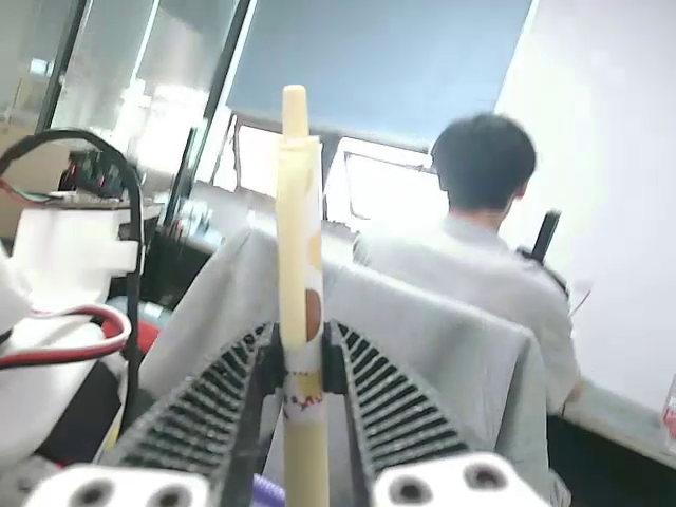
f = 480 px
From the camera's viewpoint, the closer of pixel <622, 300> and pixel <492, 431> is pixel <492, 431>.
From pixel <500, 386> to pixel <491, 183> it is 41 centimeters.
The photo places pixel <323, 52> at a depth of 261 centimeters.
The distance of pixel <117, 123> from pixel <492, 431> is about 273 centimeters.
